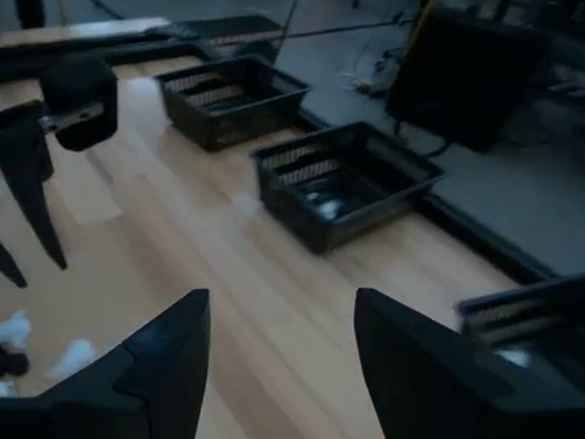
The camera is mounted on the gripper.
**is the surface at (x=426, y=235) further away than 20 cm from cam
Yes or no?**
Yes

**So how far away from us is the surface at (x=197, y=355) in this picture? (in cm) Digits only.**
8.4

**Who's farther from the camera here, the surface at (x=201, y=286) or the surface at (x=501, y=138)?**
surface at (x=501, y=138)

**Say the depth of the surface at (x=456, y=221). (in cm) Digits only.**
43.3

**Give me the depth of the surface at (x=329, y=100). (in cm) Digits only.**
250.1

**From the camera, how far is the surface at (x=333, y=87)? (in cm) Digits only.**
264.2

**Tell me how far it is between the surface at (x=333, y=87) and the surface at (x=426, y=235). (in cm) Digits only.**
234.0

